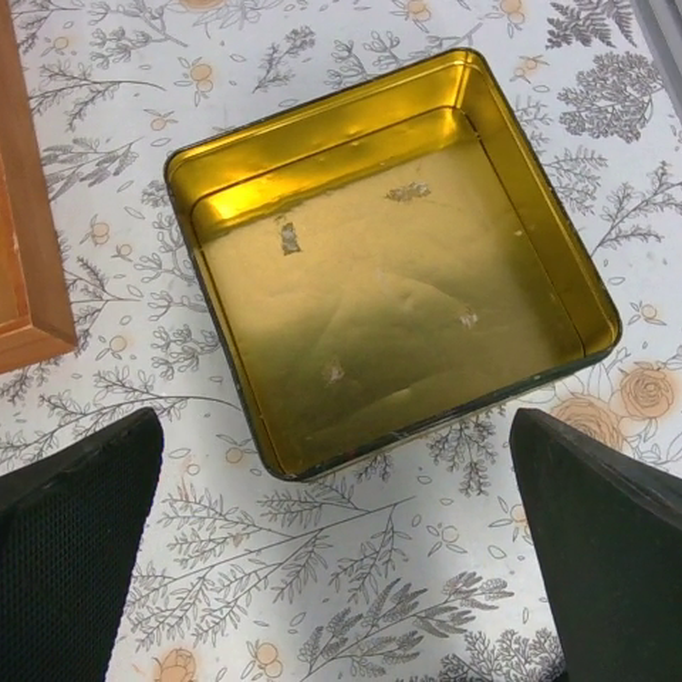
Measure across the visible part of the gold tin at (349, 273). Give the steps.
Physical size: about 18.1 cm
Endpoints: (218, 324), (555, 194)
Size in the image = sqrt((555 - 218)^2 + (324 - 194)^2) = 361 px
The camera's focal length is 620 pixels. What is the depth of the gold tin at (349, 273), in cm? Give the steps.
Depth = focal length * physical size / size in the image = 620 * 18.1 / 361 = 31.1 cm
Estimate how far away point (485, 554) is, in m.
0.300
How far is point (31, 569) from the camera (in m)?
0.087
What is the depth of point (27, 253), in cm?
30.6
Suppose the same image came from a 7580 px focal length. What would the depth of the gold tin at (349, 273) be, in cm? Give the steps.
Depth = focal length * physical size / size in the image = 7580 * 18.1 / 361 = 380.0 cm
